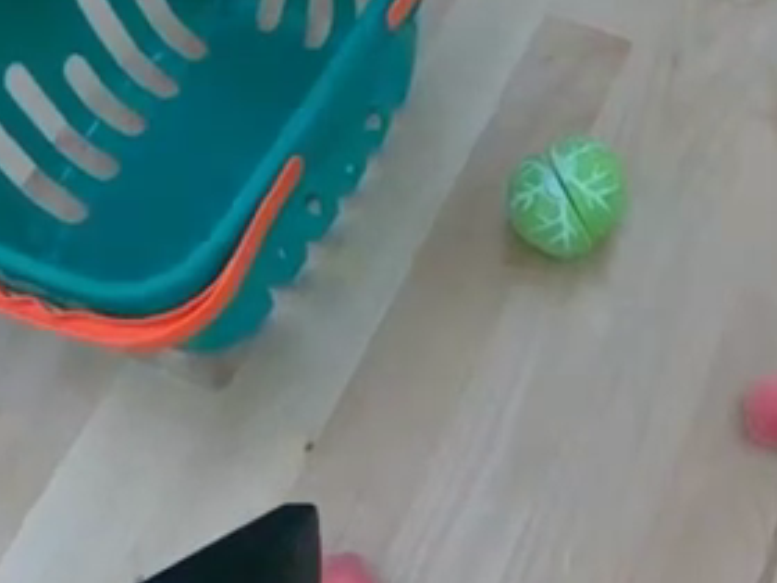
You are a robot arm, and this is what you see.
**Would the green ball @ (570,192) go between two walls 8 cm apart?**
yes

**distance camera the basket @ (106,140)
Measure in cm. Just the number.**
42.5

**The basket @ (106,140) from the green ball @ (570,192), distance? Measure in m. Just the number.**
0.225

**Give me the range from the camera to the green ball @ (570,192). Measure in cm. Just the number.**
37.5

